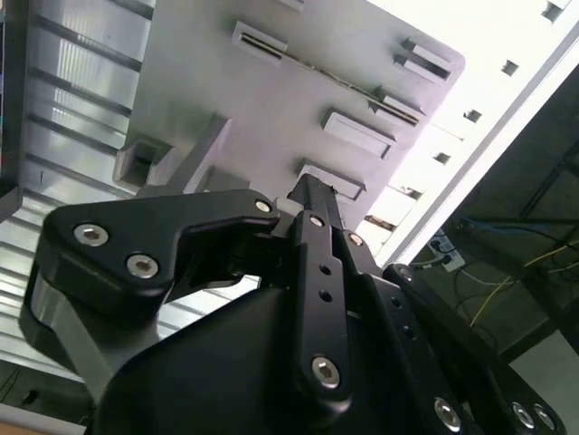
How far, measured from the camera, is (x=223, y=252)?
4.32 inches

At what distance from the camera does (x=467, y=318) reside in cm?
154.5

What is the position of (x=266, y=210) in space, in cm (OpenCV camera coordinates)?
(-0.7, -0.1, 11.8)

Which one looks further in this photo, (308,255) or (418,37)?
(418,37)

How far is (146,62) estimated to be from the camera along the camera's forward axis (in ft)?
0.88

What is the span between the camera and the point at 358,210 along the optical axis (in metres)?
0.33

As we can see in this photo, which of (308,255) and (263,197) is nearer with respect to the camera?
(308,255)

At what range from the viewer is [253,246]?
0.11 m

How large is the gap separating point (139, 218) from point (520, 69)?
0.29 metres

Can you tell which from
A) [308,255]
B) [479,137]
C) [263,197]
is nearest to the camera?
[308,255]

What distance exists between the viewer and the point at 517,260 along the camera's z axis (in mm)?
1333

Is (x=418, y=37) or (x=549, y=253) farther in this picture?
(x=549, y=253)

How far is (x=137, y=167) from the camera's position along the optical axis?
29.0 centimetres

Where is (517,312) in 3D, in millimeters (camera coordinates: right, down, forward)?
(976, 415, 1513)

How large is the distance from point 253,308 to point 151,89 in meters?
0.25

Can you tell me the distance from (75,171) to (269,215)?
284 millimetres

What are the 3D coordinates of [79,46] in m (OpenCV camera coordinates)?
(-0.158, -0.127, 0.267)

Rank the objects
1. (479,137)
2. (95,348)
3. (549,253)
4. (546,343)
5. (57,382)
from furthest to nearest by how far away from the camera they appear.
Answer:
(57,382), (546,343), (549,253), (479,137), (95,348)

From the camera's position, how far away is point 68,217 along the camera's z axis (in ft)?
0.25

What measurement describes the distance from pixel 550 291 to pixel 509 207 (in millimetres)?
479

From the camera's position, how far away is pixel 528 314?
4.983 ft

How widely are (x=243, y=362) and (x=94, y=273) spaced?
0.03 metres

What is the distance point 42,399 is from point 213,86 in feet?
8.28
